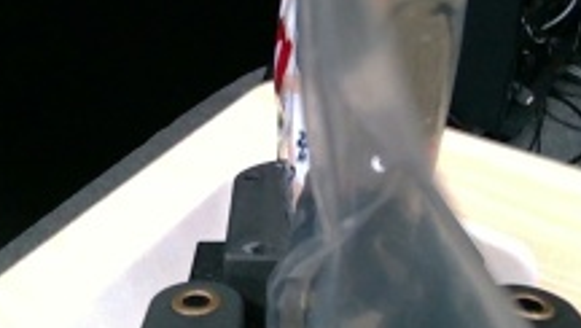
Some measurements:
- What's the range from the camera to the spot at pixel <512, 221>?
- ~33.2cm
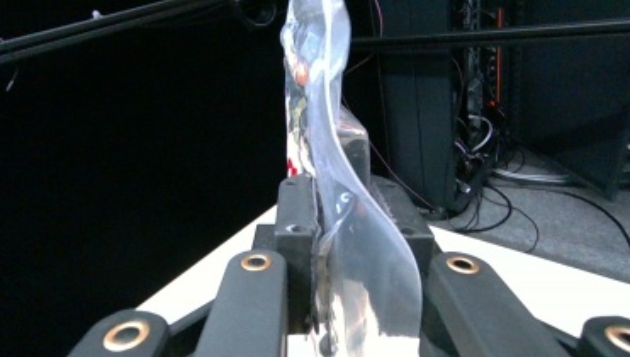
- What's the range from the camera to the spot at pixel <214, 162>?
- ~114.3cm
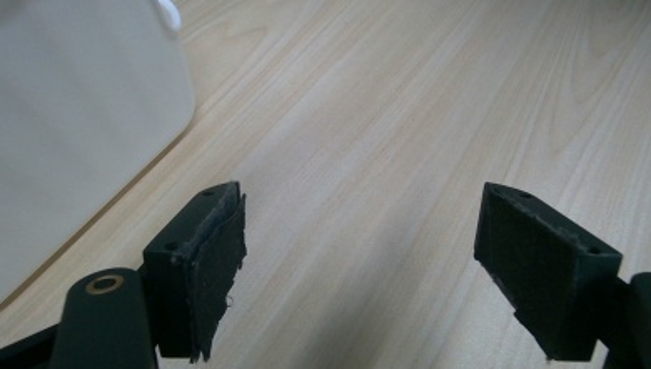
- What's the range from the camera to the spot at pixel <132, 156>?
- ~14.1cm
